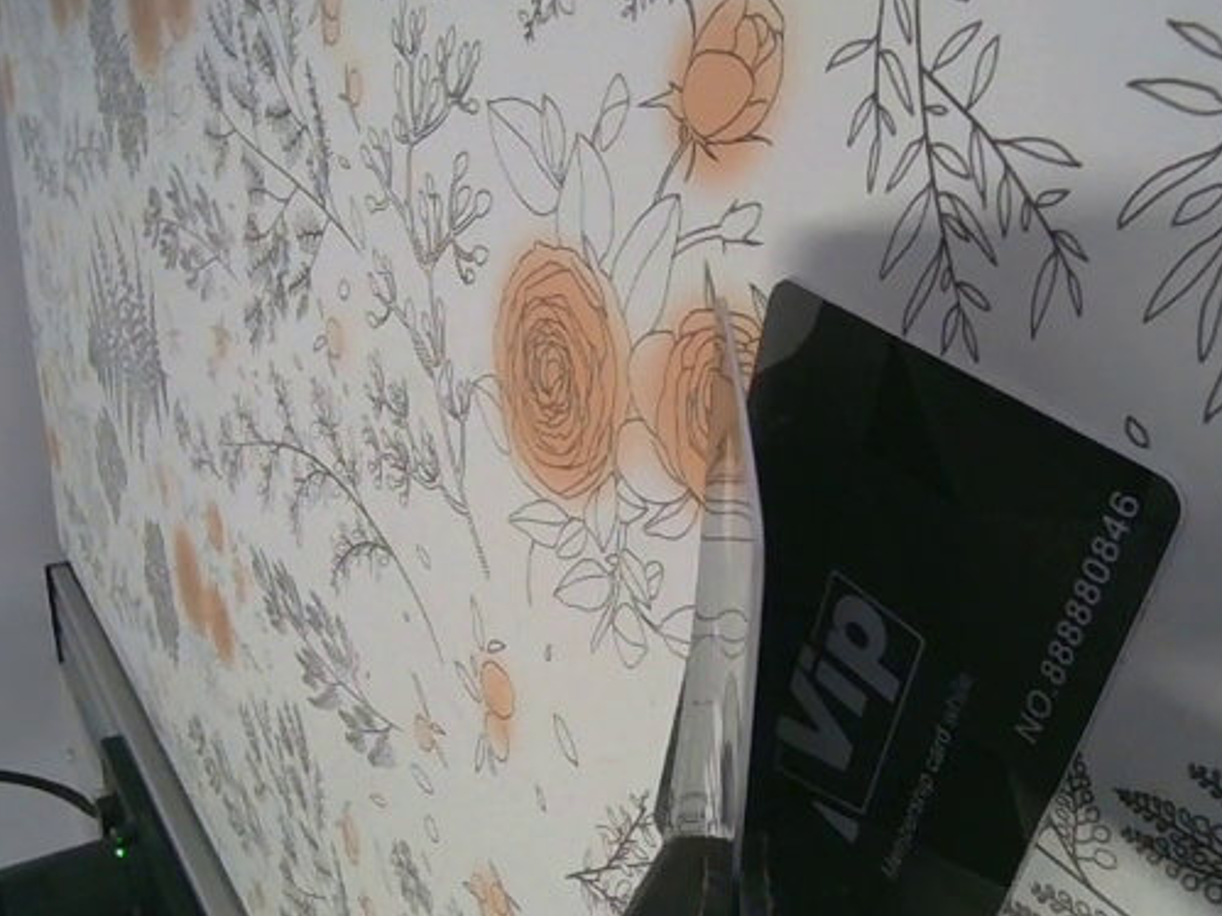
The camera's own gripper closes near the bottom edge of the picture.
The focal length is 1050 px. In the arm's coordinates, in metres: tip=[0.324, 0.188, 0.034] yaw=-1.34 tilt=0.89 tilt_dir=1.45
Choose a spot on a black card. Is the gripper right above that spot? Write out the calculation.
Black card: pixel (936, 628)
Spot straight below the gripper: (934, 807)
Offset right in the picture ~ 0.000 m
Offset up in the picture ~ 0.018 m
Picture right, in the arm's axes = (cos(yaw), sin(yaw)) = (cos(-1.34), sin(-1.34)) = (0.229, -0.973)
Picture up, in the arm's axes = (-sin(yaw), cos(yaw)) = (0.973, 0.229)
Move = offset right * picture right + offset up * picture up = 0.000 * (0.229, -0.973) + 0.018 * (0.973, 0.229) = (0.018, 0.004) m
Goal = tip + move = (0.324, 0.188) + (0.018, 0.004) = (0.342, 0.192) m
Distance to move = sqrt(0.018**2 + 0.004**2) = 0.018 m
Lined up (within 0.02 m)? 0.018 < 0.02, so yes
